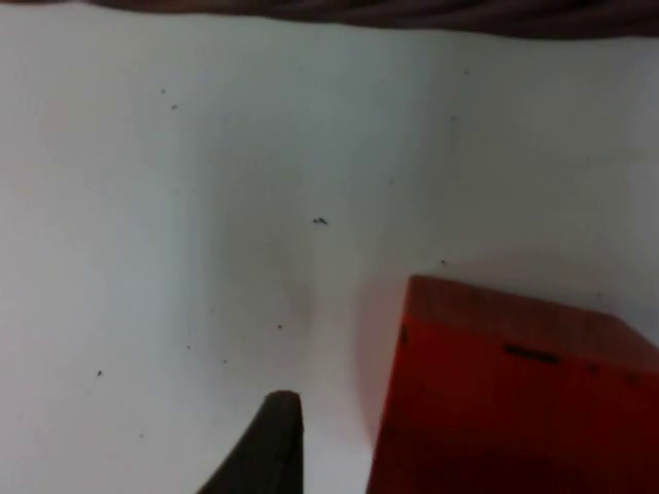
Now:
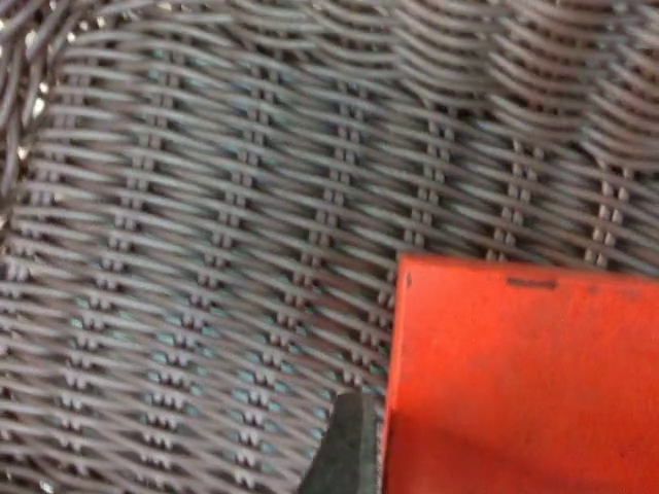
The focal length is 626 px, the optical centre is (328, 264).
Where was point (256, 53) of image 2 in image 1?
out of view
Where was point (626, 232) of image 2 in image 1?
out of view
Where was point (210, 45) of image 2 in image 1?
out of view
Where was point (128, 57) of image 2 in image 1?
out of view
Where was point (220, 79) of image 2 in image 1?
out of view
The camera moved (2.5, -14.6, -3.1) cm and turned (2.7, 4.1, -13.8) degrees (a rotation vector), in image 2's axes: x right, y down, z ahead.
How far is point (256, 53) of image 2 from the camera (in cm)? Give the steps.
Same point in image 1: out of view, so can't triangulate
Depth ≈ 15.5 cm
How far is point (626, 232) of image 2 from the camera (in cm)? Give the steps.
Same point in image 1: out of view, so can't triangulate
Depth ≈ 15.2 cm
